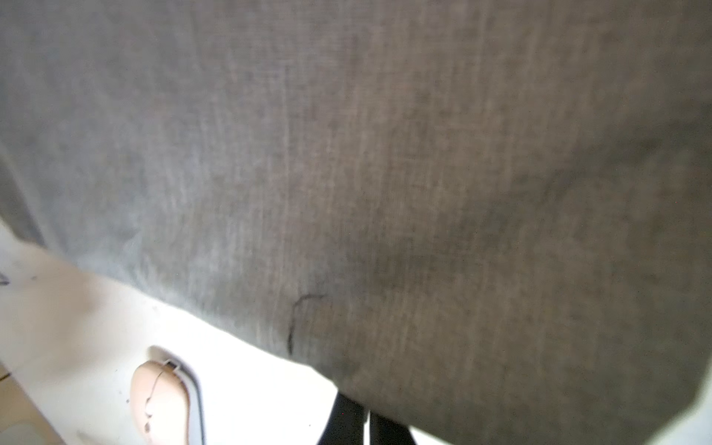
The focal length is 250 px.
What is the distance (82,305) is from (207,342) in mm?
150

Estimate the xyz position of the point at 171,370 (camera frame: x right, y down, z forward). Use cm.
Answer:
(-14.8, 11.2, 19.9)

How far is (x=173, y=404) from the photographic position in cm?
20.4

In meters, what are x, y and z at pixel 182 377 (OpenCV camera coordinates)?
(-0.139, 0.117, 0.199)

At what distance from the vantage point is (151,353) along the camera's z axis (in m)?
0.21

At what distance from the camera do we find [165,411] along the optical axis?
20.9 centimetres

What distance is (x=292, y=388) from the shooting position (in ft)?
0.55

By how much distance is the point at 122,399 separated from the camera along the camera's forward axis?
0.851ft

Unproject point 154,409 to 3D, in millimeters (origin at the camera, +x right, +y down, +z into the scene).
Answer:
(-175, 152, 215)

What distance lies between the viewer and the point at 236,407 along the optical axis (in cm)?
19.3

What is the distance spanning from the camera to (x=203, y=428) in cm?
22.0

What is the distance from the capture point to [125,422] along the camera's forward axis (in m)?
0.28

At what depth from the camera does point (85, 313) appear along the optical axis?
0.759ft

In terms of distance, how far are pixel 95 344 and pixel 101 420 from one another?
0.13 metres
